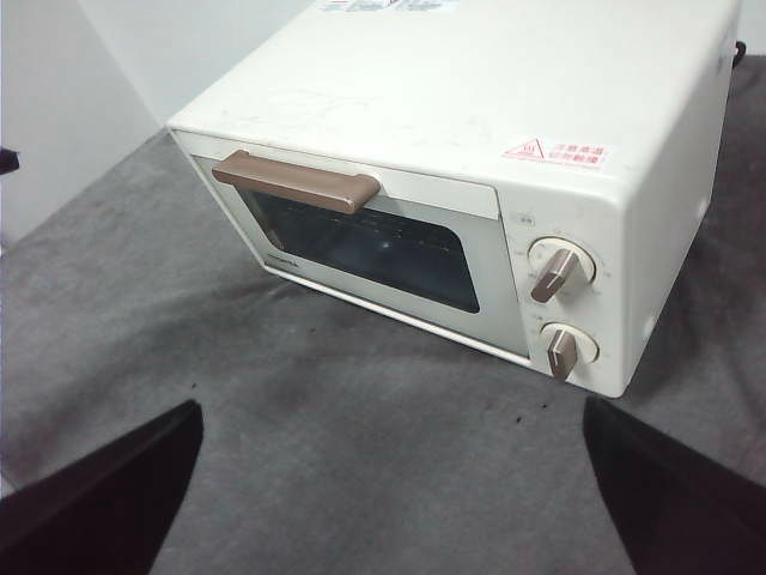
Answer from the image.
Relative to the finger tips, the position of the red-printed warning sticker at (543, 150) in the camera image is higher.
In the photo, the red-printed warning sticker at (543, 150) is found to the right of the gripper.
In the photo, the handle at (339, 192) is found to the left of the gripper.
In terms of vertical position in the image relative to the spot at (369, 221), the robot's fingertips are further down.
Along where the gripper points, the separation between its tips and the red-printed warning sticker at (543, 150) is 17 centimetres.
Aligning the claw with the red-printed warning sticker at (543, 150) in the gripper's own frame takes 8 centimetres to the right and 4 centimetres up.
